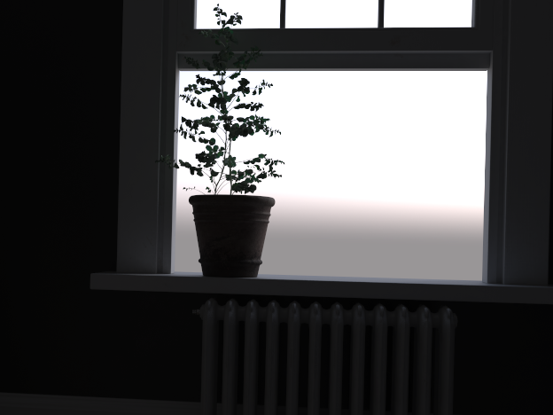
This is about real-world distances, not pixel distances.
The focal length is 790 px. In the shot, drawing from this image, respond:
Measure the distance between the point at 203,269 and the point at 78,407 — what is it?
0.91 m

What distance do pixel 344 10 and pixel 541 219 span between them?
123 centimetres

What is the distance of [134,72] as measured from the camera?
3.47 m

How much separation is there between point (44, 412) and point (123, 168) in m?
1.19

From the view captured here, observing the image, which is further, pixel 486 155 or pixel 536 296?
pixel 486 155

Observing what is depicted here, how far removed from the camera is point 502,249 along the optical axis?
3403mm

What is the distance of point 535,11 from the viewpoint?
3414mm

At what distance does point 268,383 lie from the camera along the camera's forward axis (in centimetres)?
315

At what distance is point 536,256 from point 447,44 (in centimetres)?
97

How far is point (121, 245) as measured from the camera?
344 cm

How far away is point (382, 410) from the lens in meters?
3.12

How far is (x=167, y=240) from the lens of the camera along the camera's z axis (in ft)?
11.4

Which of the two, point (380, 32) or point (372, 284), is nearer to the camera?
point (372, 284)

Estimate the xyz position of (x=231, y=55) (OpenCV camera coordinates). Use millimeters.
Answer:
(-193, -645, 3365)

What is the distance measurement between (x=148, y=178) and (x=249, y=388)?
102 centimetres

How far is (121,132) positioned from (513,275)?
70.5 inches

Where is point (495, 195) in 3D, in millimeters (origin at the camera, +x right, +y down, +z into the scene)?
(926, -49, 3415)

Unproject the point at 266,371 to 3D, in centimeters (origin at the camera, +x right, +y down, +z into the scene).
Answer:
(-4, 66, 316)

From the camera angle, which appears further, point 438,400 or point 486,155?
point 486,155

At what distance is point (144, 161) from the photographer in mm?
3455

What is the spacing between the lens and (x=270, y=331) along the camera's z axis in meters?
3.15
